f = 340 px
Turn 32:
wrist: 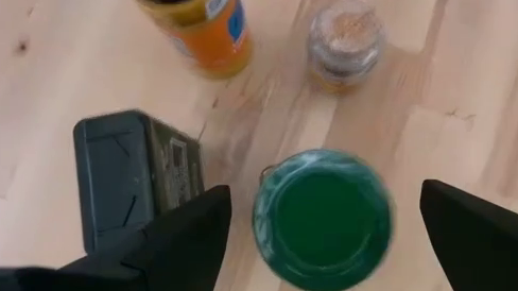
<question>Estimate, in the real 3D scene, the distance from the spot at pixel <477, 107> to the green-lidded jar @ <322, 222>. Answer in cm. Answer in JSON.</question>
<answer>{"answer_cm": 16.8}</answer>
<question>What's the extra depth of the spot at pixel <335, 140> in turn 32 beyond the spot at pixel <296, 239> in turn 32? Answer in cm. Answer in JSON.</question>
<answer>{"answer_cm": 11.0}</answer>
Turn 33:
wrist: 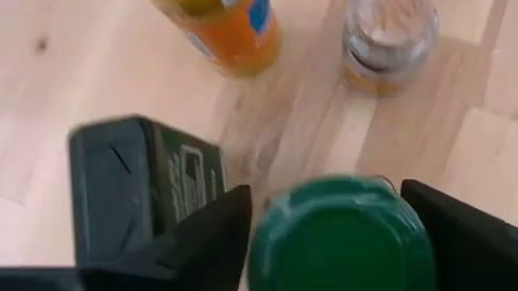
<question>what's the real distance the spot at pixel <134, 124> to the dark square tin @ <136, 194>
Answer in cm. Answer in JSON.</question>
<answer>{"answer_cm": 2.5}</answer>
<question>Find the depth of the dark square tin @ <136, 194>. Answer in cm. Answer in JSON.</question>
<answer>{"answer_cm": 12.1}</answer>
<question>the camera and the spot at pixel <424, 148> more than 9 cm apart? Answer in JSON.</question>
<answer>{"answer": true}</answer>
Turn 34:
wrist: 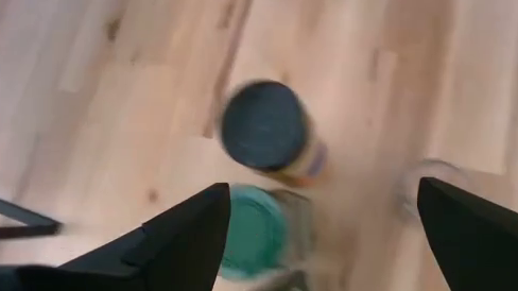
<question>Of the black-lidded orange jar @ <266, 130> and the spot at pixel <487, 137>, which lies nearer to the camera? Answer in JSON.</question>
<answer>{"answer": "black-lidded orange jar @ <266, 130>"}</answer>
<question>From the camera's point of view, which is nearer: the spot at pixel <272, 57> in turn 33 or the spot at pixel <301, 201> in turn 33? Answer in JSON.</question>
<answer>{"answer": "spot at pixel <301, 201> in turn 33"}</answer>
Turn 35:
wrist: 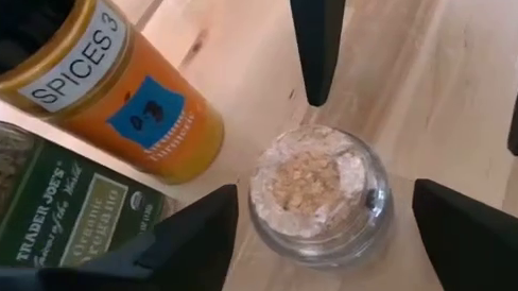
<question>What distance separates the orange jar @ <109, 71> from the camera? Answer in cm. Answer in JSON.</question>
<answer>{"answer_cm": 11.4}</answer>
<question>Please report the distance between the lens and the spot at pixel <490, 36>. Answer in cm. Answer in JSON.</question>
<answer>{"answer_cm": 14.8}</answer>
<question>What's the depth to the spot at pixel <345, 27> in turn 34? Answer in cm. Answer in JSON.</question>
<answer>{"answer_cm": 28.5}</answer>
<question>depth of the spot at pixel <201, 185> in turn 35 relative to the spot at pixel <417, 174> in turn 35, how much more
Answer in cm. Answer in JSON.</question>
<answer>{"answer_cm": 3.5}</answer>
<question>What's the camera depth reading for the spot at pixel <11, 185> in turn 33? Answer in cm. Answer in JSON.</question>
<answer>{"answer_cm": 23.0}</answer>
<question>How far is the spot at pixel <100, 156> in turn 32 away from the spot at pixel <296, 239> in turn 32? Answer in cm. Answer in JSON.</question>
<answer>{"answer_cm": 8.8}</answer>
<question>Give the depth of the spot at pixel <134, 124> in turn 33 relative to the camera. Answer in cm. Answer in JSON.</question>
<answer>{"answer_cm": 12.6}</answer>
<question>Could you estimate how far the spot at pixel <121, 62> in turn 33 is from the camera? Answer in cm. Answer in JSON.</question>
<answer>{"answer_cm": 22.5}</answer>
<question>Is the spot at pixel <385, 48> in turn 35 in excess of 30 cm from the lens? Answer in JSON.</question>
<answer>{"answer": false}</answer>
